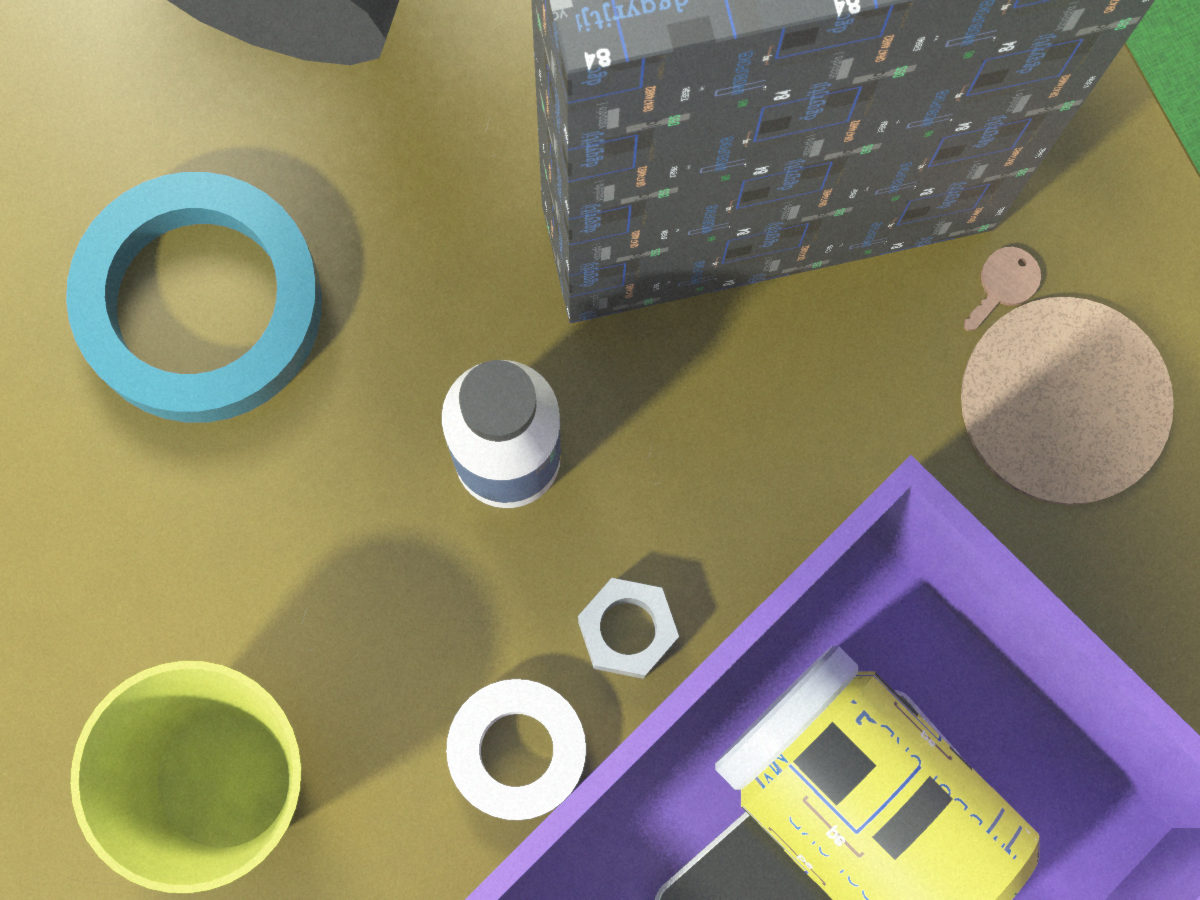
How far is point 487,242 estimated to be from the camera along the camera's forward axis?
91.7 centimetres

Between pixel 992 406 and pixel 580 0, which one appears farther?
pixel 992 406

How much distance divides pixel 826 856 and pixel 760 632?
10.4 centimetres

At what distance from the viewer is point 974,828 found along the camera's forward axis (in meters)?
0.79

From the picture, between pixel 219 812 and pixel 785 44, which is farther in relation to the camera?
pixel 219 812

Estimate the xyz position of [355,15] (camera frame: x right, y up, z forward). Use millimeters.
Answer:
(-89, 159, 734)

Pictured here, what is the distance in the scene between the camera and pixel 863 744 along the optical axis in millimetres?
796

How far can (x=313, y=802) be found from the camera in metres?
0.87

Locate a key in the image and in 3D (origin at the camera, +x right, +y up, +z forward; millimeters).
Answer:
(1005, 282), at (184, 76, 912)

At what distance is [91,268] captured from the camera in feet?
2.91

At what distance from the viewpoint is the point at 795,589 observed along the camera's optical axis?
768mm

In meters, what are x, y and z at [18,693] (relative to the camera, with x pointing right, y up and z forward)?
(-0.254, -0.106, 0.876)

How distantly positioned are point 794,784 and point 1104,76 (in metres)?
0.37

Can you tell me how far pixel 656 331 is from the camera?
0.91m

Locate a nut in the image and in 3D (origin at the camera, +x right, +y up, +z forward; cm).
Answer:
[642, 599], at (1.8, -6.5, 86.7)

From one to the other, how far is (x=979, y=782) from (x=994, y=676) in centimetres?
7.7

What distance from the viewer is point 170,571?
2.910ft

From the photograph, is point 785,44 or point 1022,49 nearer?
point 785,44

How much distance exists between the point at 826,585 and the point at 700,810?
0.371 ft
